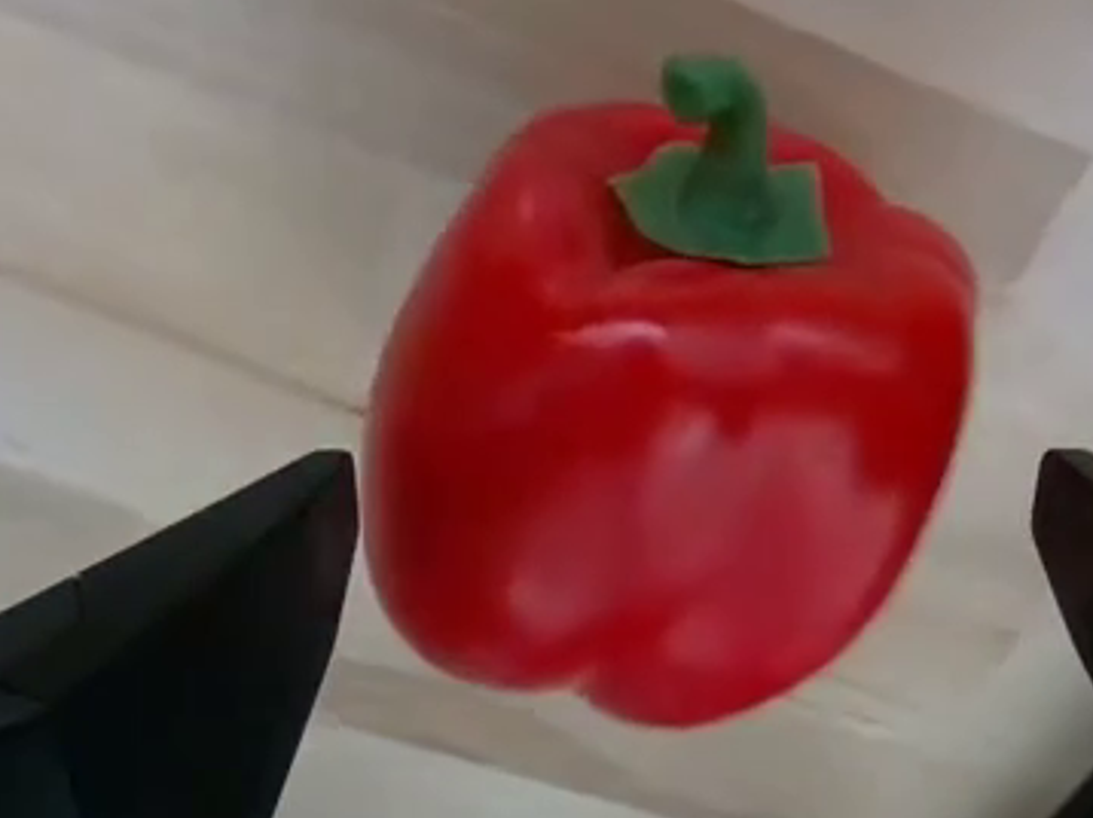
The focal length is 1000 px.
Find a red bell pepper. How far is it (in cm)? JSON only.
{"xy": [679, 407], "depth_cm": 10.4}
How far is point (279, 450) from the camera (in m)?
0.199
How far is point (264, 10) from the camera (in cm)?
15.8
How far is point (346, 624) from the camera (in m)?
0.220
